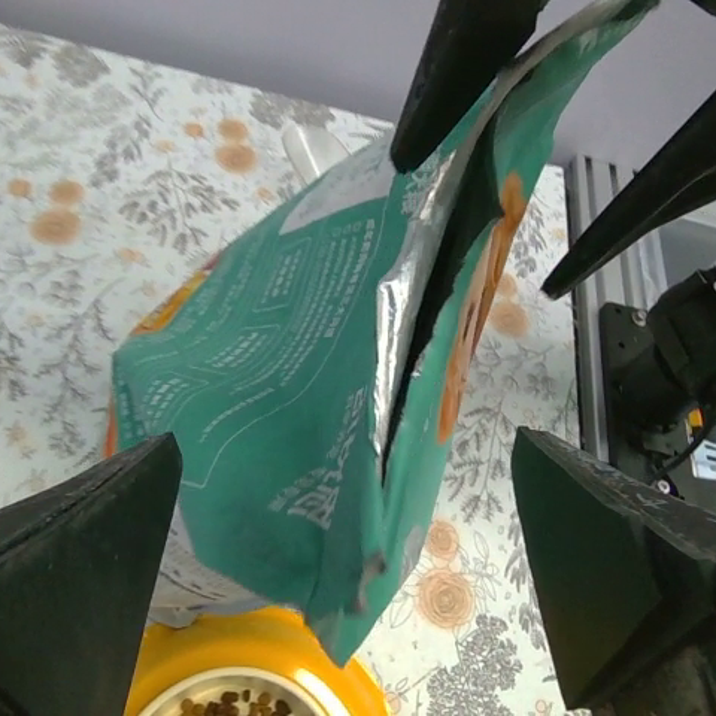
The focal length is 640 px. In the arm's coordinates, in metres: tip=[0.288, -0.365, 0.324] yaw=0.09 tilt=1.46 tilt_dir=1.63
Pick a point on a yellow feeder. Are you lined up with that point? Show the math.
Yellow feeder: at (251, 652)
Going straight down, the gripper lands at: (264, 647)
Error right in the image: about -0.007 m
Error up in the image: about -0.002 m
Image right, in the arm's axes = (cos(yaw), sin(yaw)) = (cos(0.09), sin(0.09)) = (0.996, 0.090)
Image up, in the arm's axes = (-sin(yaw), cos(yaw)) = (-0.090, 0.996)
Move = error right * image right + error up * image up = -0.007 * (0.996, 0.090) + (-0.002) * (-0.090, 0.996) = (-0.007, -0.003) m
Target = tip + move = (0.288, -0.365) + (-0.007, -0.003) = (0.281, -0.368) m
Length of the move = sqrt((-0.007)^2 + (-0.003)^2) = 0.008 m
Lined up (within 0.02 m)? 0.008 < 0.02, so yes
